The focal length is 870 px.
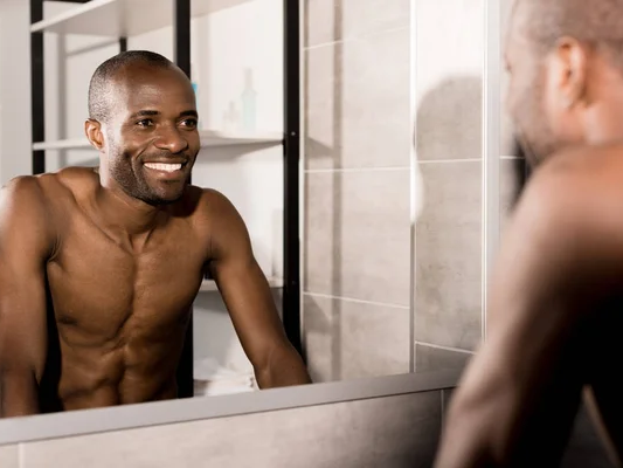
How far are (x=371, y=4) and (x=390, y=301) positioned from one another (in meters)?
0.56

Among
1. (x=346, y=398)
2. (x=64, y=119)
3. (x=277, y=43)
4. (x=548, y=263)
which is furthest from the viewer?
(x=277, y=43)

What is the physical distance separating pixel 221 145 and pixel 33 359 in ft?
2.13

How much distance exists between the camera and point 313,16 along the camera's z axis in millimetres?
1714

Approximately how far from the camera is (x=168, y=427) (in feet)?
3.29

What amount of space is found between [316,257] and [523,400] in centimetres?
123

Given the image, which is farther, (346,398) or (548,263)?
(346,398)

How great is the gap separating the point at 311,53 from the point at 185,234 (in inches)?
21.2

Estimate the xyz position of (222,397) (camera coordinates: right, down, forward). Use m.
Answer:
(-0.11, 0.19, 1.04)

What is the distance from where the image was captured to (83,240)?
50.2 inches

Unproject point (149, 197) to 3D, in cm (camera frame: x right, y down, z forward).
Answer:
(-24, -6, 131)

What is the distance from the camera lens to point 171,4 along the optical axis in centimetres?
158

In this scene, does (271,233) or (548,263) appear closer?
(548,263)

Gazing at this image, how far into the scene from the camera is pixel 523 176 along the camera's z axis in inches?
52.0

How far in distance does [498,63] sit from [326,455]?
62 centimetres

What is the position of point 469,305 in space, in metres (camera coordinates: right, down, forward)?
(0.24, 0.11, 1.32)

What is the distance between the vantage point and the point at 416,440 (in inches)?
47.1

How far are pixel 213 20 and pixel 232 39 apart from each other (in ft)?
0.17

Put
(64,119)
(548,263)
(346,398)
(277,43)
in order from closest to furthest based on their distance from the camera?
1. (548,263)
2. (346,398)
3. (64,119)
4. (277,43)

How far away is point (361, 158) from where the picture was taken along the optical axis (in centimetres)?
170

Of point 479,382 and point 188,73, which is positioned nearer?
point 479,382

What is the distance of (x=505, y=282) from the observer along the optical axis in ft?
1.66

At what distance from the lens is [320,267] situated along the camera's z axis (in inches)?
68.1
